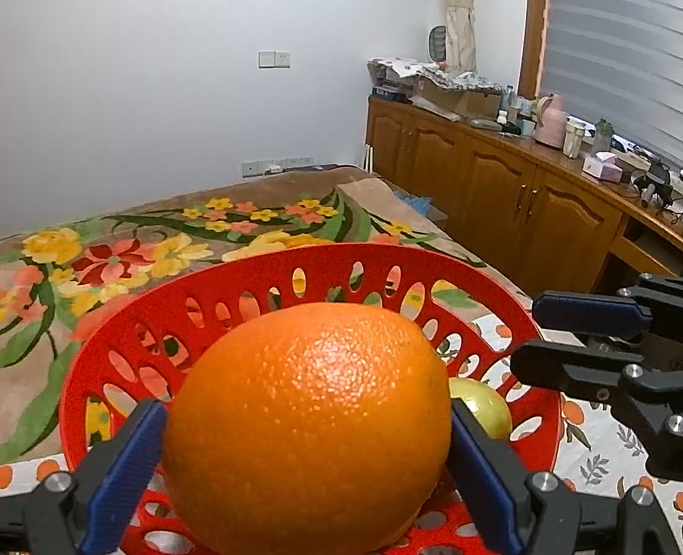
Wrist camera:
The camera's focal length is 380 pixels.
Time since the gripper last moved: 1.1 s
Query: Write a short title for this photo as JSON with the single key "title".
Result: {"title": "Orange Held Between Gripper Fingers"}
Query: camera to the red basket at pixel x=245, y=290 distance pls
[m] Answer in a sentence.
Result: Along the camera's viewing axis, the red basket at pixel x=245, y=290 is 0.259 m out.
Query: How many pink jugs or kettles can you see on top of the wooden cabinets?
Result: There is one pink jug on the cabinets.
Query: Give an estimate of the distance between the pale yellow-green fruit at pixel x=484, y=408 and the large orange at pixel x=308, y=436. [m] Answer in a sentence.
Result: Measured point to point, the pale yellow-green fruit at pixel x=484, y=408 and the large orange at pixel x=308, y=436 are 0.124 m apart.
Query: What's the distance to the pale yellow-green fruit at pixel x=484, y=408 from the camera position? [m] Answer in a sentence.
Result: The estimated depth of the pale yellow-green fruit at pixel x=484, y=408 from the camera is 0.167 m.
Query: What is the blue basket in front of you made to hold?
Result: The basket is red, not blue.
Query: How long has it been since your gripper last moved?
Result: 1.1 s
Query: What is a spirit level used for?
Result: A spirit level is used to check whether a surface is perfectly horizontal or vertical.
